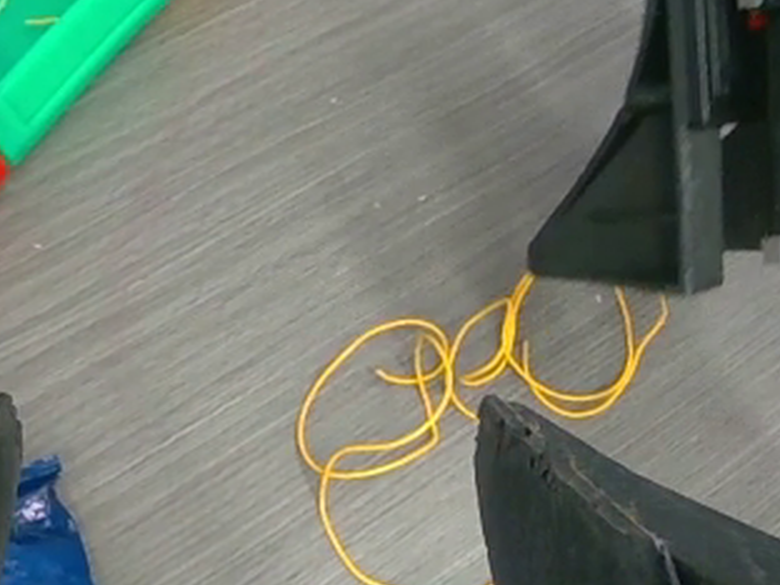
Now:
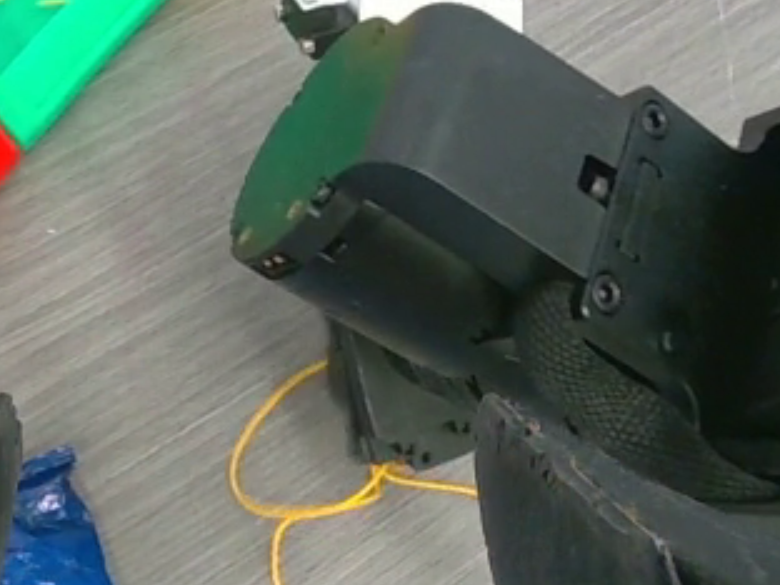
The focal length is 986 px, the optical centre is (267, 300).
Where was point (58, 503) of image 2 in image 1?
[44, 513]
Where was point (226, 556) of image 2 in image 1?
[209, 564]
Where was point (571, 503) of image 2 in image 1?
on the gripper
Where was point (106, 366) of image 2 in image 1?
[91, 377]
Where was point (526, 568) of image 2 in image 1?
on the gripper
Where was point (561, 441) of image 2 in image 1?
on the gripper
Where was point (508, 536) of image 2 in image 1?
on the gripper
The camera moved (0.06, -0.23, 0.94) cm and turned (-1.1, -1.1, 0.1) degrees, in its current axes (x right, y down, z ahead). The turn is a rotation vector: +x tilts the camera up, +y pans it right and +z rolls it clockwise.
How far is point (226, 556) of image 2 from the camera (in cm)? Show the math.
Same point in image 1: (209, 564)
Lens distortion: small
Without the rotation = (209, 564) rotated by (1.1, 1.1, -0.1) degrees = (229, 544)
Parallax in y = 544 - 556 = -12 px
Pixels from centre = 544 - 300 = 244 px
Depth = (focal length * move down - pixels from centre * move ahead) / parallax = (986 * (-0.23) - 244 * 0.94) / (-12) = (-226.78 - 229.36) / (-12) = -456.14 / (-12) = 38.0 cm
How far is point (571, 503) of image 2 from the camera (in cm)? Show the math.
Same point in image 1: it moves with the camera, so can't triangulate
Depth ~ 10.4 cm
